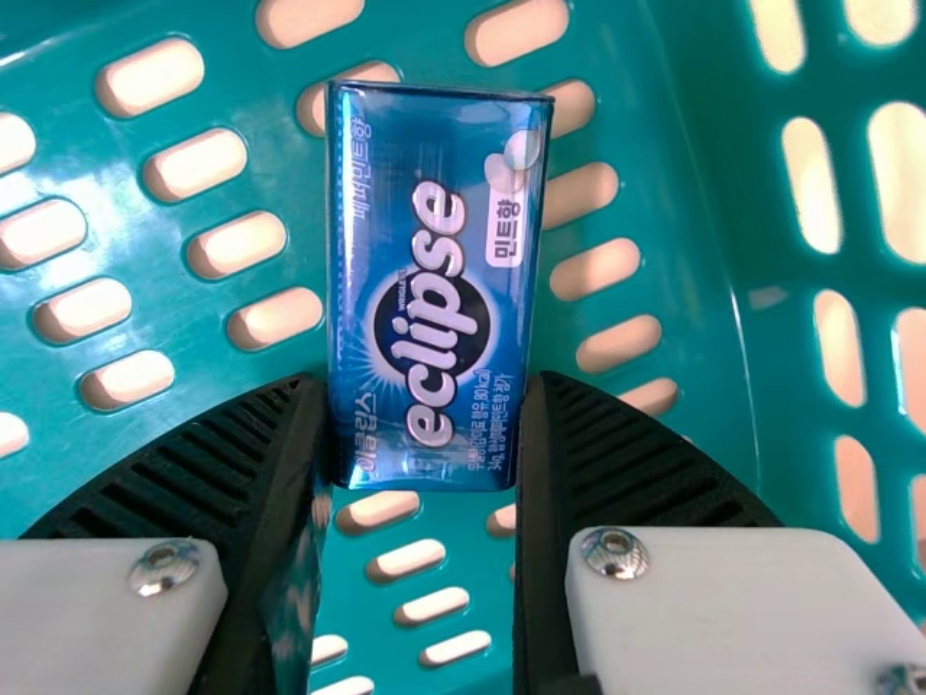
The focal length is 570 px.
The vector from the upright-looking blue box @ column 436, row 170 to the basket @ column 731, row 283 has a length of 3.2 inches.
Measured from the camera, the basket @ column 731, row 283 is 5.4 inches away.
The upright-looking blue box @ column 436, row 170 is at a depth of 3.8 inches.
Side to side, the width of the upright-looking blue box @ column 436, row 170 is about 1.5 inches.
